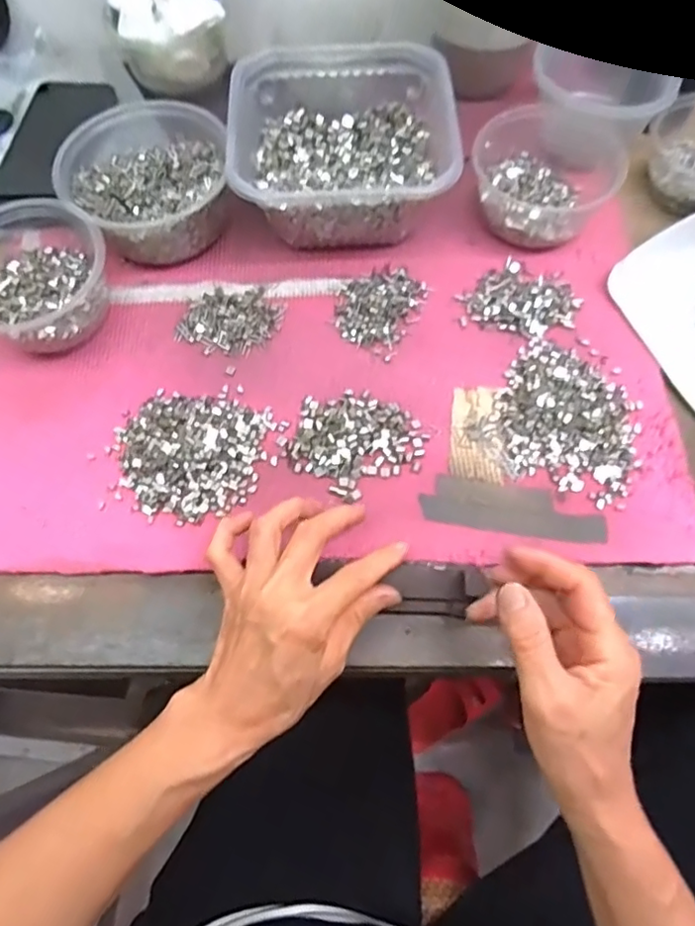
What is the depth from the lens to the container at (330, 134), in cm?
48.4
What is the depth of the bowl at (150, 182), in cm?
48.2
